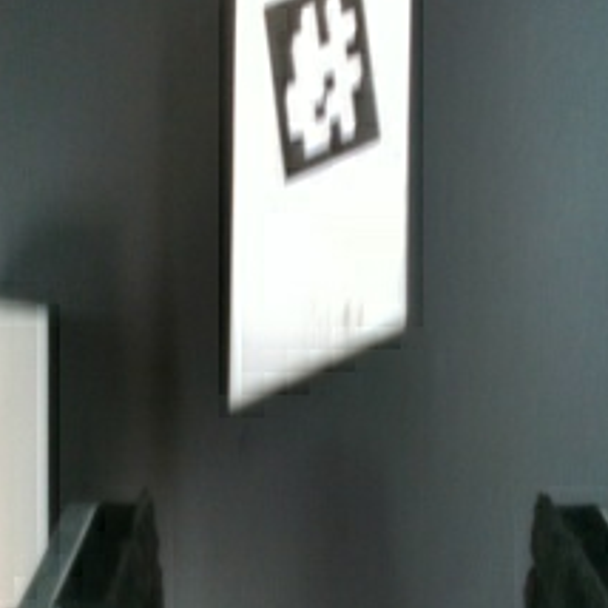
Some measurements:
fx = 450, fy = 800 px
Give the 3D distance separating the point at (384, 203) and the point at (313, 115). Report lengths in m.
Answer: around 0.017m
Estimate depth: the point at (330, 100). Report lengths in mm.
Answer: around 87mm
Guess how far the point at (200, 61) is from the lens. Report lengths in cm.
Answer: around 12.2cm
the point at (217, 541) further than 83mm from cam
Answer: yes
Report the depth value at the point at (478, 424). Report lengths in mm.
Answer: around 120mm
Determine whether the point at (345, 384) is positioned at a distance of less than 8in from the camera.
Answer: yes
